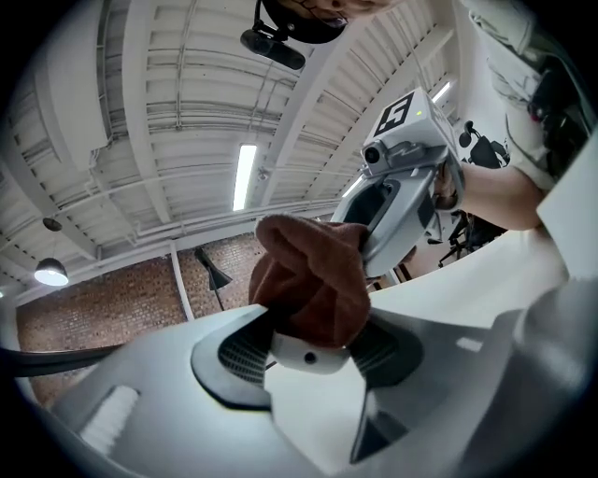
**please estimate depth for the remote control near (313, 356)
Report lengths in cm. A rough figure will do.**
5 cm

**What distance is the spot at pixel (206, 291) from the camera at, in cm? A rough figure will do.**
214 cm

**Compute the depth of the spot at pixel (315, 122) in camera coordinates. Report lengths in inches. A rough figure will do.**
82 in

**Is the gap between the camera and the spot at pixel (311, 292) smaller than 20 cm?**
Yes

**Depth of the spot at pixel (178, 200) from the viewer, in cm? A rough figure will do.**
200 cm

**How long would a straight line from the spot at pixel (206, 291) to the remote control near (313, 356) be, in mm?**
2844 mm

